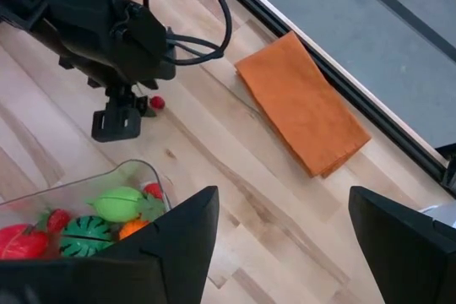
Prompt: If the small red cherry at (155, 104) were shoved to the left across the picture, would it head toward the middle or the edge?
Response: the edge

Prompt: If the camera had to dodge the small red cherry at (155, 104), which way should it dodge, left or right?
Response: right

